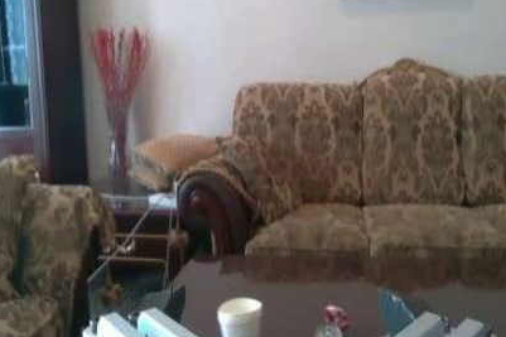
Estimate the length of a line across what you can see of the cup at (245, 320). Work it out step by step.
Real size ≈ 7.6 cm
Opposite edges: (218, 319), (260, 321)
Size in pixels = √((260 − 218)² + (321 − 319)²) = 42 px
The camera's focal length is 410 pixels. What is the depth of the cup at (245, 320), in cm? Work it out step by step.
Depth = focal length × real size / size in pixels = 410 × 7.6 / 42 = 74.2 cm
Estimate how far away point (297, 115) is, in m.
2.296
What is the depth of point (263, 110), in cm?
232.8
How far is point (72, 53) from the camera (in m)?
2.719
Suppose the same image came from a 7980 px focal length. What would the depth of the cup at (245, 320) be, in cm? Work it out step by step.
Depth = focal length × real size / size in pixels = 7980 × 7.6 / 42 = 1444.0 cm
